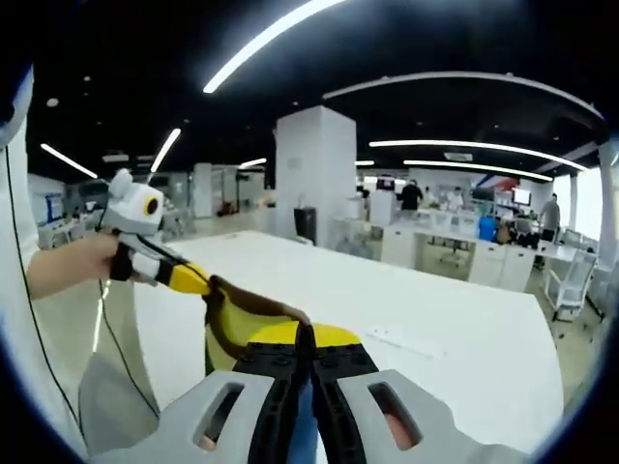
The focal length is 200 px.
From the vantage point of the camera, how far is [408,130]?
3.73m

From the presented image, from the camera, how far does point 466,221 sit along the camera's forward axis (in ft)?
5.87

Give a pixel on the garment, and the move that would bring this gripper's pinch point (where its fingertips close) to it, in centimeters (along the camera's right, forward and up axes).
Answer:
[237,324], offset (-7.5, 4.1, -2.9)

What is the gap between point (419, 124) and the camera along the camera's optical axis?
10.763ft

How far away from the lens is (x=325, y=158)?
2979 millimetres

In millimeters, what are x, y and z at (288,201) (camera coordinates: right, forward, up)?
(-297, 3452, 533)

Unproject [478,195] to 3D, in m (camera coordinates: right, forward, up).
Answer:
(4.998, 4.343, 1.082)

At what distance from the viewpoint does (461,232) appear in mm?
1835

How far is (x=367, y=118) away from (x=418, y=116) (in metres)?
1.03

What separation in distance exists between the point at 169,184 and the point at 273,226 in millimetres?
4387

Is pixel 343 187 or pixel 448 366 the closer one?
pixel 448 366

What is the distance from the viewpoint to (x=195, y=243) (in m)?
1.57

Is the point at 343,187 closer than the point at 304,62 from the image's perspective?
No

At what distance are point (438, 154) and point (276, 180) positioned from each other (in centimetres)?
501.9

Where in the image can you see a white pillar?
(314,179)

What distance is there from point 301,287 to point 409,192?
4127 millimetres

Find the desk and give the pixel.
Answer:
[426,319]

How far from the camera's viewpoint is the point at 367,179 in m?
6.36

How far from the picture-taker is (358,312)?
0.66 m

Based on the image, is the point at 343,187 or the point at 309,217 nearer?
the point at 309,217
